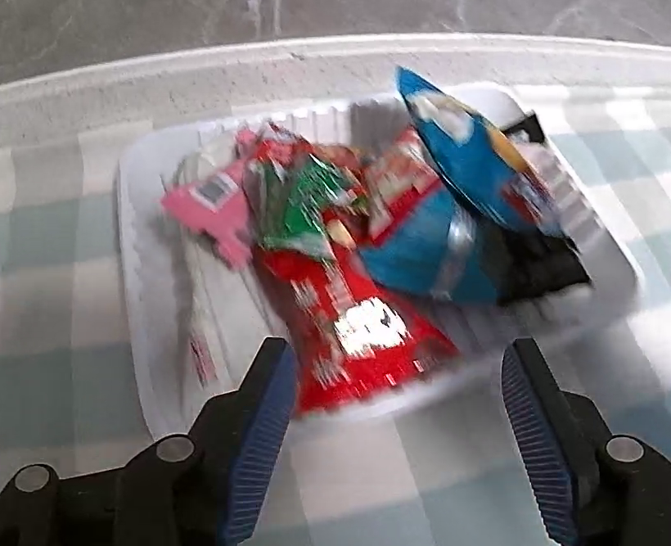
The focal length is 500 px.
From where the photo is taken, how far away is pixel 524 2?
0.312 meters

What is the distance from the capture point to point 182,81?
29.9cm

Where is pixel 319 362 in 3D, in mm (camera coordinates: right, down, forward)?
(-7, 39, 218)

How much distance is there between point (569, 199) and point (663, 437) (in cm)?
16.5

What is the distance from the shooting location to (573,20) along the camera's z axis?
0.334m

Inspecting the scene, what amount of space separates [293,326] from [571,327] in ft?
0.467

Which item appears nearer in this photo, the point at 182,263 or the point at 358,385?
the point at 358,385

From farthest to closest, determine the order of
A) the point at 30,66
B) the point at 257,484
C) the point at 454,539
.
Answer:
1. the point at 30,66
2. the point at 454,539
3. the point at 257,484

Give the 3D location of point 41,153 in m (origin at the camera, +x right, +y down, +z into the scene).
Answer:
(-0.205, -0.075, 0.299)

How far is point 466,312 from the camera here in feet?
0.904

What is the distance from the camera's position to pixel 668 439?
0.237 meters

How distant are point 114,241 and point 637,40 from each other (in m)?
0.451

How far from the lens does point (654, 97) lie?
0.399 m

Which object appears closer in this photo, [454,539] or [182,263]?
[454,539]

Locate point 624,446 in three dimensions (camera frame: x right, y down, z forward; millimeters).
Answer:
(48, 31, 73)

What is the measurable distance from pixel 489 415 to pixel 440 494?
0.163 ft

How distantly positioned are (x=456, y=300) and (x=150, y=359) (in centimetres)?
15.4

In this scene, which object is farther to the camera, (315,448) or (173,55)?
(173,55)

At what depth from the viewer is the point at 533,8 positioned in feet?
1.047

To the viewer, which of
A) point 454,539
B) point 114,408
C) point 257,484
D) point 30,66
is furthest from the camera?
point 30,66

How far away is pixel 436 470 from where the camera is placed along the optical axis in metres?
0.230

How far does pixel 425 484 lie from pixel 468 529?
3.1 centimetres

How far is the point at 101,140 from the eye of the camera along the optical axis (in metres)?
0.308
